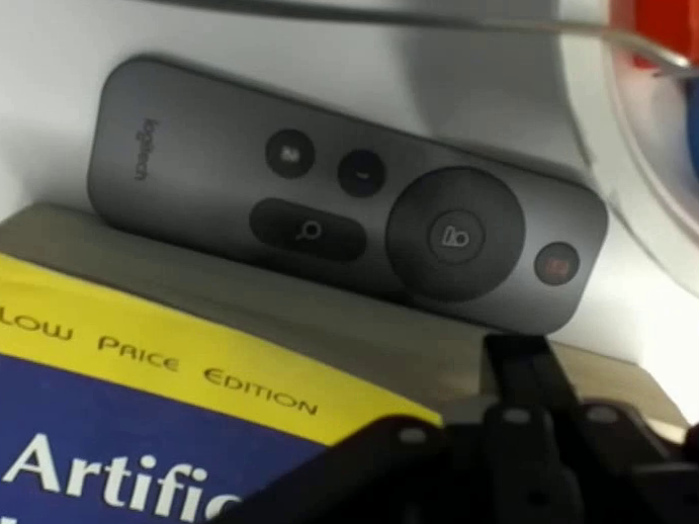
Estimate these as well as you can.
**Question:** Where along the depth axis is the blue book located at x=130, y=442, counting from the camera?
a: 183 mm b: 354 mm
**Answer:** a

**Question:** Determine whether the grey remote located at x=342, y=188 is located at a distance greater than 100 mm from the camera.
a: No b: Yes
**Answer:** b

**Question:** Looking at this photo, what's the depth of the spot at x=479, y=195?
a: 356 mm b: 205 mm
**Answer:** b

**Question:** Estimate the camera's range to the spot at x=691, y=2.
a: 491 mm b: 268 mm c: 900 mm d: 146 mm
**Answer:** d

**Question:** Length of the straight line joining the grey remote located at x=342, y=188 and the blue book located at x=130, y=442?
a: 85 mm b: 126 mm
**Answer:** a

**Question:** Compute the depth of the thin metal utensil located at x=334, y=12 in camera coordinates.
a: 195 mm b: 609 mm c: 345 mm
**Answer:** a

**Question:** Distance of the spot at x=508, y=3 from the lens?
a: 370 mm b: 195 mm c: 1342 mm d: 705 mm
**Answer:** b

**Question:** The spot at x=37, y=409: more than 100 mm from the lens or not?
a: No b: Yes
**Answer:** b

